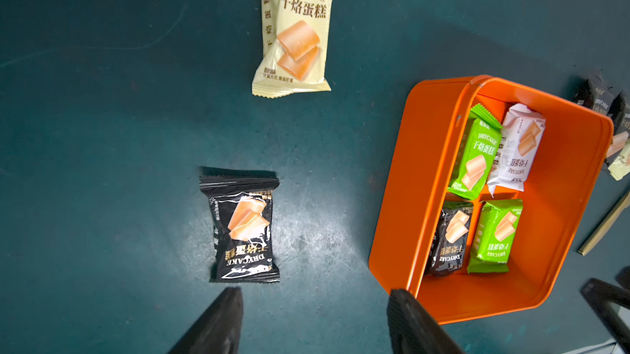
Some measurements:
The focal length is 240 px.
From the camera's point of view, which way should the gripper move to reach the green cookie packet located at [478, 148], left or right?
right
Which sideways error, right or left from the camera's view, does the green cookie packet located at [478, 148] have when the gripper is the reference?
right
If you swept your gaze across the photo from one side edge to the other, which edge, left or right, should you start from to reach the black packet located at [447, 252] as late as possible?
left
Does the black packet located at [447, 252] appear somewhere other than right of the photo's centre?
no
